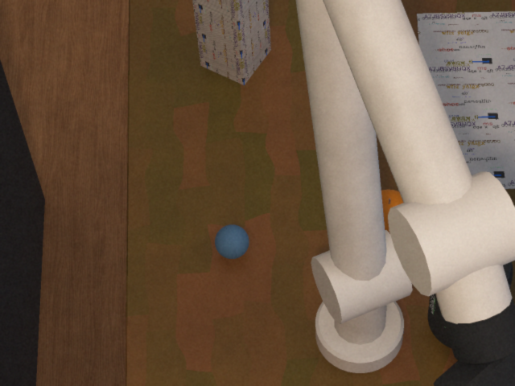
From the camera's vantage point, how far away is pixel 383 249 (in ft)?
4.886

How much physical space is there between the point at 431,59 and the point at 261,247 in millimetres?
376

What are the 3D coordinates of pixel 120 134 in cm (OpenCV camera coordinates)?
(-29.3, -12.5, 294.4)

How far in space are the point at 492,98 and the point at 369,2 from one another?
0.737m

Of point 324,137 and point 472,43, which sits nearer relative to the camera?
point 324,137

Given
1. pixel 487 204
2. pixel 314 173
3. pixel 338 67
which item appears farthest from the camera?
pixel 314 173

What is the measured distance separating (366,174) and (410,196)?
0.245 metres

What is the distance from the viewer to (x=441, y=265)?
1.123 metres

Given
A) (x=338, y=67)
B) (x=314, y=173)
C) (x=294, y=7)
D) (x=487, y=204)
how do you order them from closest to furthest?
1. (x=487, y=204)
2. (x=338, y=67)
3. (x=314, y=173)
4. (x=294, y=7)

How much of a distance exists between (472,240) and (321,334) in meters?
0.524

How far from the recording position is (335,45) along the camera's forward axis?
1.264 m

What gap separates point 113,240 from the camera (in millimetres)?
2798

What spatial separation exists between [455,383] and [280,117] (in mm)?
746

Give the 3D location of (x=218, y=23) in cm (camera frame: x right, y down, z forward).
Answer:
(-5.1, -22.1, 179.4)

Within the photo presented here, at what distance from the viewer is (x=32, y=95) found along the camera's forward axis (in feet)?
9.885

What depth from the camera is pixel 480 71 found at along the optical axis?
6.140 ft

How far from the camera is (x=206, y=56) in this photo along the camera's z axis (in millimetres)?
1872

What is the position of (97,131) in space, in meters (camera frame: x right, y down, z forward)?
(-0.342, -0.132, 2.951)

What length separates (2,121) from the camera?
246.1 cm

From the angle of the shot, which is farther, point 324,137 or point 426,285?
point 324,137

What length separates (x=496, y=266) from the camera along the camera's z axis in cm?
115.4

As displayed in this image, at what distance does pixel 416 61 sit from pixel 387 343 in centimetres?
54.6
